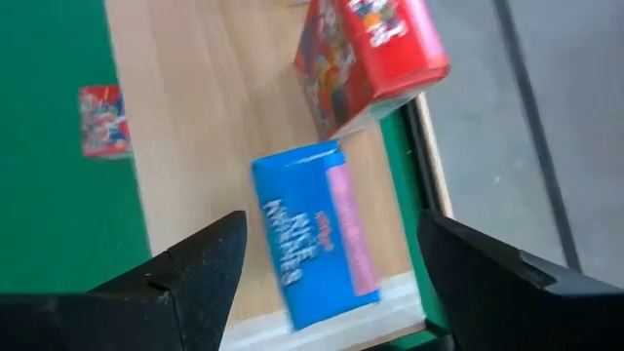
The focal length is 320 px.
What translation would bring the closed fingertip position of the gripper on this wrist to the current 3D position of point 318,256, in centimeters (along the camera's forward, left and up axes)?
(2.2, 0.7, -1.6)

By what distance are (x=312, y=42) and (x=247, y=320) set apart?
0.203m

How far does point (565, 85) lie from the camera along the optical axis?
1.501m

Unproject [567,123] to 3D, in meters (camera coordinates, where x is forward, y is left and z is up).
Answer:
(1.480, -1.216, 0.233)

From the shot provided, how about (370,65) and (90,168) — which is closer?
(370,65)

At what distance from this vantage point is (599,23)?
157.7 cm

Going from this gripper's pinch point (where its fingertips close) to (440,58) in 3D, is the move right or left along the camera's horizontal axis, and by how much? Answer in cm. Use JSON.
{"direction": "right", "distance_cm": 5.2}

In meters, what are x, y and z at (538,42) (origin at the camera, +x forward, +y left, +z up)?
(1.500, -1.092, 0.622)

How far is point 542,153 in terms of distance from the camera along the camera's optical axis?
1437 mm

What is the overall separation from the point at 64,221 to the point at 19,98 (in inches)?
5.81

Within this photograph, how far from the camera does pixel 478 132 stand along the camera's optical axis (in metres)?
1.380

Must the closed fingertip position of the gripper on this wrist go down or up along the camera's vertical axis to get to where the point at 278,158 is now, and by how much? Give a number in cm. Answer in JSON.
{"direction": "up", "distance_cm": 2.5}

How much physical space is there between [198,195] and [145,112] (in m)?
0.074

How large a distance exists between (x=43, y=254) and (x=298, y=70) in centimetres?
34.2

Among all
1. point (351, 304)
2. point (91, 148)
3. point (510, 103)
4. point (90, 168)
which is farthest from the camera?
point (510, 103)

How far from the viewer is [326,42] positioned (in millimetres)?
183

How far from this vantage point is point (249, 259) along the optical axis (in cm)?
24.3

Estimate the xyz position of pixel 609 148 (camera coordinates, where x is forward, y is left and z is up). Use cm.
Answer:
(150.8, -143.8, 11.6)

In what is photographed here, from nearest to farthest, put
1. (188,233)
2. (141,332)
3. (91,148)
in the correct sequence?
(141,332) < (188,233) < (91,148)

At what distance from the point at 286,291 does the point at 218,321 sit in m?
0.048

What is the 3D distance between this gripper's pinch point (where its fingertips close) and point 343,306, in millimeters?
43

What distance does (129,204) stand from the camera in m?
0.365

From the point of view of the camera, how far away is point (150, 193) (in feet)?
0.770

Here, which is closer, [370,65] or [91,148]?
[370,65]

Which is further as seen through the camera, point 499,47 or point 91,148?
point 499,47

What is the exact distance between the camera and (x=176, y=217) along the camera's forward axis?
9.30 inches

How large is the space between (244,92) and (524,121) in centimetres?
157.6
